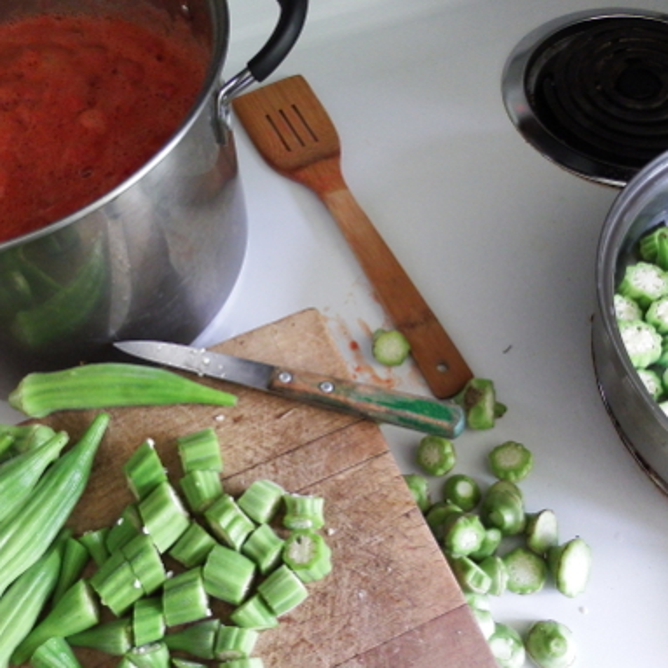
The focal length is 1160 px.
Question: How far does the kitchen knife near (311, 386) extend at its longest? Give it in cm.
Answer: 19.4 cm

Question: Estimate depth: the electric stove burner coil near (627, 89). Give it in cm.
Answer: 79.4 cm

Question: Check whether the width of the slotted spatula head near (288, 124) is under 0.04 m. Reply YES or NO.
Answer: NO

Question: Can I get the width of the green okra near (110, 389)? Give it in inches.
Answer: 0.9 in

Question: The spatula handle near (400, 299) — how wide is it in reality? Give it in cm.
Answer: 2.3 cm

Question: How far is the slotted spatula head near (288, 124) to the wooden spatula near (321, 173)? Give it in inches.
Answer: 1.8 in

